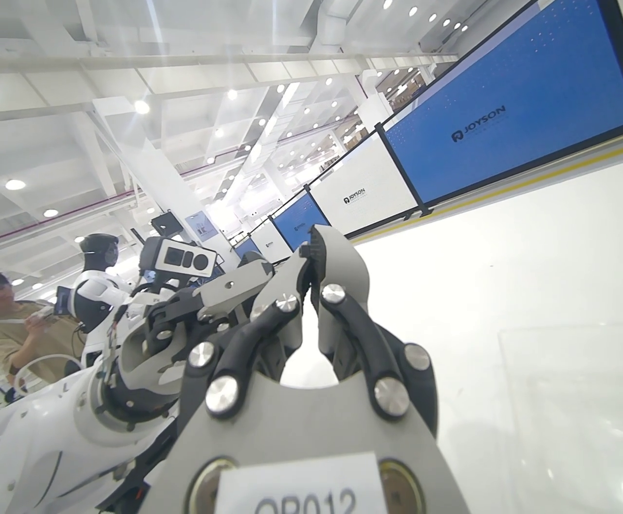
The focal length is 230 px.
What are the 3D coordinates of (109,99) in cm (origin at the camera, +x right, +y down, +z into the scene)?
(-428.6, -307.3, 446.3)

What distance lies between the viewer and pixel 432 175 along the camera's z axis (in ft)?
7.181

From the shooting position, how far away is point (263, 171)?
28.750ft

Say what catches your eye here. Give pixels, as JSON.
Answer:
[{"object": "clear sheet", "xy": [559, 380]}]

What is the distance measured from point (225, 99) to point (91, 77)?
2.911 meters

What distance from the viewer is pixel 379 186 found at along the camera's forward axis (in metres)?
2.541

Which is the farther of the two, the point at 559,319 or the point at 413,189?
the point at 413,189

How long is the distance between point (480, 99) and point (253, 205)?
8.068 metres

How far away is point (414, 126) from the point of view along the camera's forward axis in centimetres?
205.0

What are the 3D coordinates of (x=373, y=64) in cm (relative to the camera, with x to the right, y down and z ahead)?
(221.9, -696.3, 836.2)

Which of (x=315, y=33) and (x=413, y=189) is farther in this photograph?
(x=315, y=33)

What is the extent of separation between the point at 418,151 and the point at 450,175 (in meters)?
0.379

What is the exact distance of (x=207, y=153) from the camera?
7.730 meters

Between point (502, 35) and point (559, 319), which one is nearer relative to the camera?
point (559, 319)

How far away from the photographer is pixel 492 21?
783.6 centimetres

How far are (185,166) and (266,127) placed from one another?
10.631ft

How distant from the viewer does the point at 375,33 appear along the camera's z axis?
7884 millimetres

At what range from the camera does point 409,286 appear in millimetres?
356
